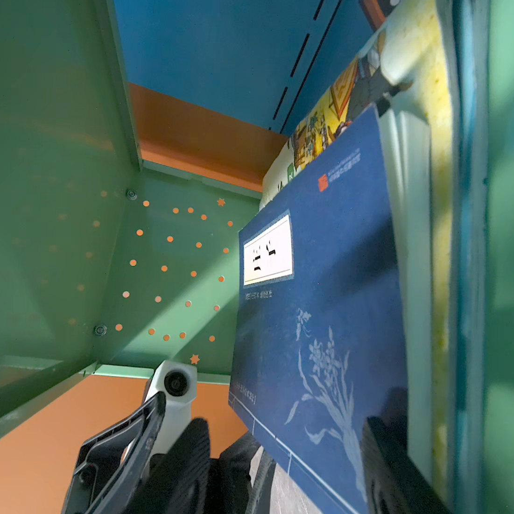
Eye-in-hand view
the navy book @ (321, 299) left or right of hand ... Right.
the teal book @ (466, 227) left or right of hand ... Right.
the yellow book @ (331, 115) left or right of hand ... Right.
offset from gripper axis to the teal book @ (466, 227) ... 56 millimeters to the right; 52 millimeters up.
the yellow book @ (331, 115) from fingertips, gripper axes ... 28 millimeters to the right; 74 millimeters up; 127 millimeters forward.
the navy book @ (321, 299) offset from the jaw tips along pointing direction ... 50 millimeters.
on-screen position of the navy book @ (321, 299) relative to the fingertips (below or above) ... Above.
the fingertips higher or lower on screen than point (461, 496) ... Higher.
